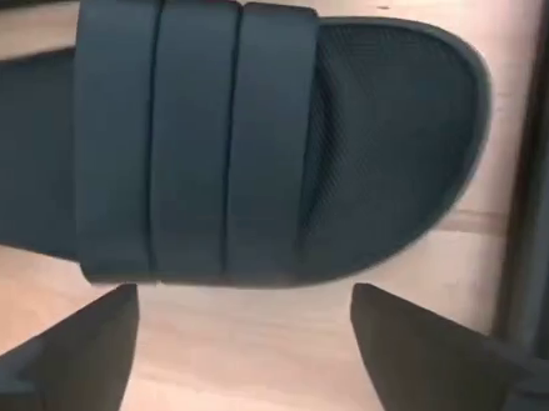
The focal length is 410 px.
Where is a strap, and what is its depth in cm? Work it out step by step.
Location: (279, 31)
Endpoints: (232, 141), (304, 148)
Size in the image = sqrt((304 - 232)**2 + (148 - 141)**2) = 72 px
Real size ~ 2.5 cm
Distance = focal length * real size / size in the image = 410 * 2.5 / 72 = 14.2 cm
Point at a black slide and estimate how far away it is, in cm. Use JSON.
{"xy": [234, 148], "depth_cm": 13.7}
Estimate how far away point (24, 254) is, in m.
0.23
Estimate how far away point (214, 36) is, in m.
0.13
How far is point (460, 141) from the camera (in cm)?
14.5
